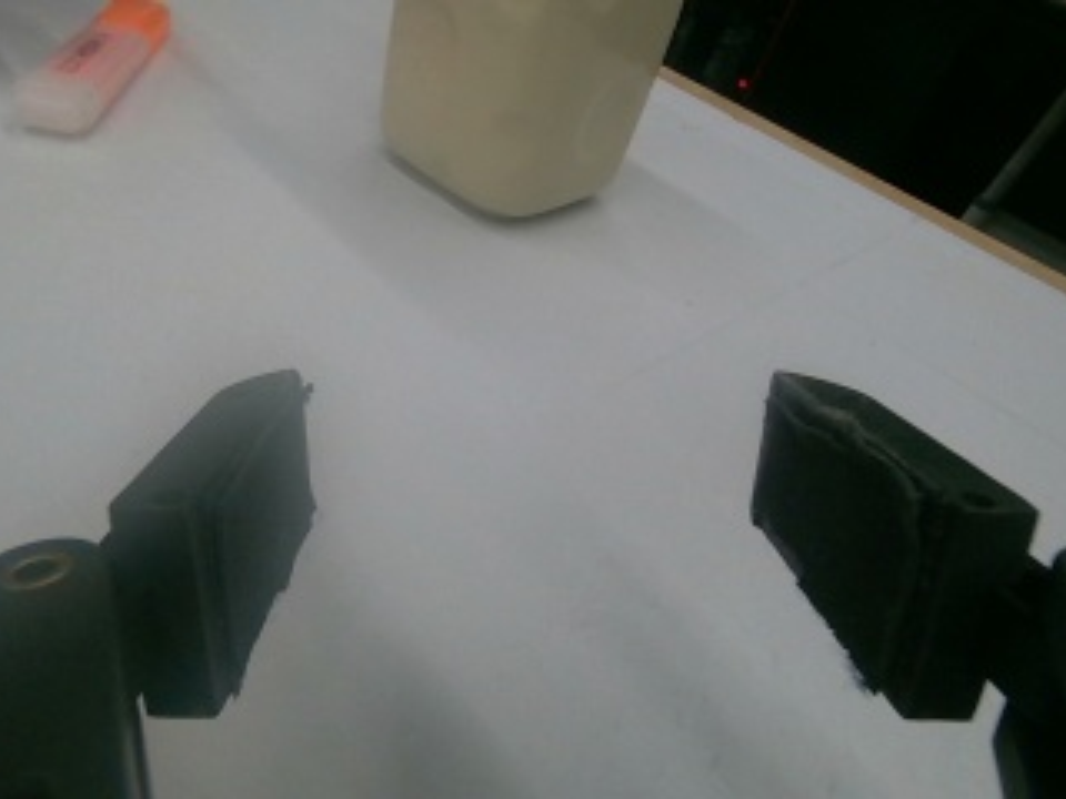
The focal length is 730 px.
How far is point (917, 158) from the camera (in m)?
1.436
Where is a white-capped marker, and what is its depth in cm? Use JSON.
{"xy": [68, 91], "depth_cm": 24.1}
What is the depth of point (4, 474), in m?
0.145
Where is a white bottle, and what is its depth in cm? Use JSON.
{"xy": [518, 81], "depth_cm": 22.9}
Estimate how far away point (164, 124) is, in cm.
26.7
